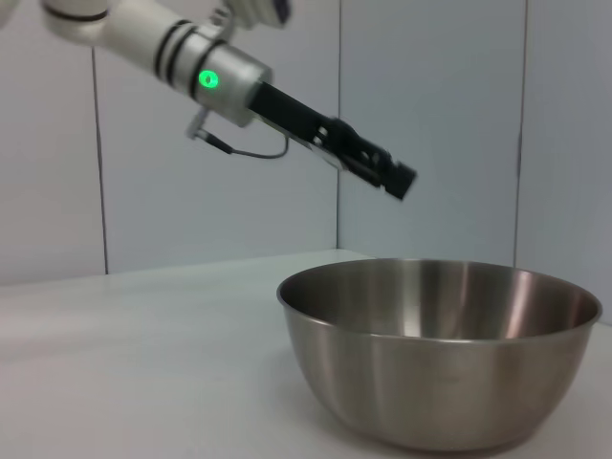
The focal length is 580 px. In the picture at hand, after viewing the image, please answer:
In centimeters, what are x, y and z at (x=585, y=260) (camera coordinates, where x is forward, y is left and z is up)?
(63.9, -29.9, -3.3)

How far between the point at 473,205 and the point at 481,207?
1.4 cm

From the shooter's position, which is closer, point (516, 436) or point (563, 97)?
point (516, 436)

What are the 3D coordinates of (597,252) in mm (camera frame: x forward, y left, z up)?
(626, -305, -24)

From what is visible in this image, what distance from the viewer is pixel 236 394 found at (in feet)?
1.497

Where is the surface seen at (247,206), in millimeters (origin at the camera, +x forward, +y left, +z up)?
(963, 109, 41)

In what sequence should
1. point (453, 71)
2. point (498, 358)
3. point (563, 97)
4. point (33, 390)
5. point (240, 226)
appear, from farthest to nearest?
1. point (240, 226)
2. point (453, 71)
3. point (563, 97)
4. point (33, 390)
5. point (498, 358)

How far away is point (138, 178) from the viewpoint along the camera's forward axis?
0.868m

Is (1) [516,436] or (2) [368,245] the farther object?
(2) [368,245]

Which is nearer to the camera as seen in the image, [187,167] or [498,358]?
[498,358]

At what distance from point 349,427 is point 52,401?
23.1cm

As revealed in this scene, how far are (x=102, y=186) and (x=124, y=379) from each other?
433 mm

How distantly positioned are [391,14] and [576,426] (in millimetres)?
675

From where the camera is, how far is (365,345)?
0.337 metres

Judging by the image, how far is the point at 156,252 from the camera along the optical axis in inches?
35.31

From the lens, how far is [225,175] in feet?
3.069

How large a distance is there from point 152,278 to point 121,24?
44.5cm

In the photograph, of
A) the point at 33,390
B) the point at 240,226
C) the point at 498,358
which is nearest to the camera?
the point at 498,358

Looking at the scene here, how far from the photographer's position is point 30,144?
2.600 feet

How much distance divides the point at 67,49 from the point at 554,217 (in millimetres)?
666

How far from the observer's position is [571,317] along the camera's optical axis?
1.353 ft

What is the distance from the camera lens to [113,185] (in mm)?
852

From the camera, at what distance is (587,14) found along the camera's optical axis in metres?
0.613
